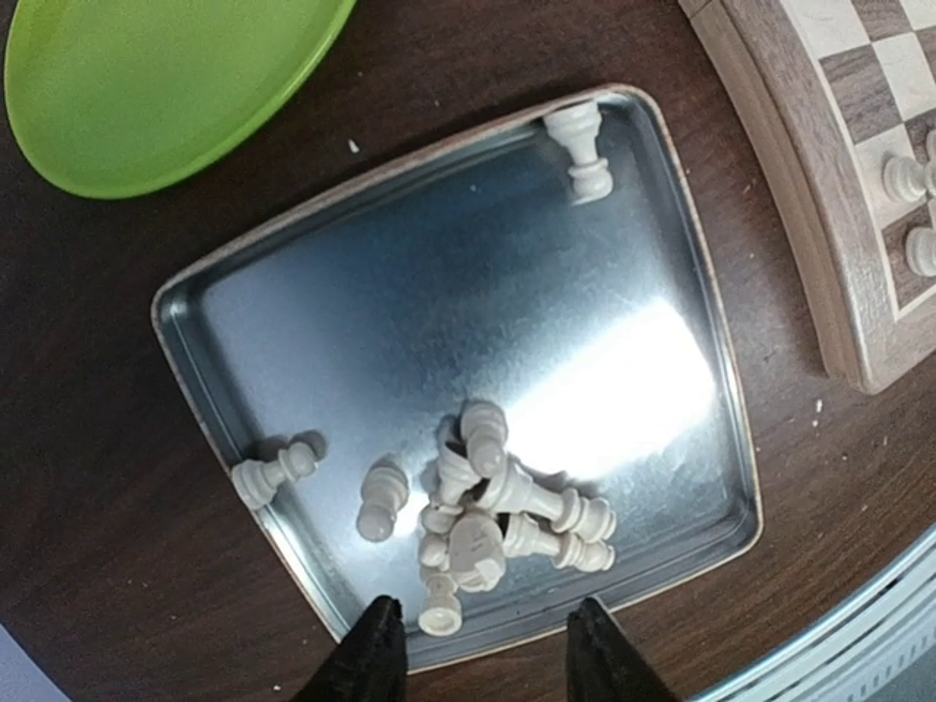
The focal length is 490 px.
In a straight line, how far is the silver rectangular metal tray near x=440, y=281 from the fingertips? Tell me briefly. Answer: approx 3.8 inches
Give me the fingertip distance to the green plate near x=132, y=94. Tell me briefly. Answer: Looks like 7.6 inches.
Is the board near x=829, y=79 to the gripper's left or to its right? Tell me briefly. Answer: Right.
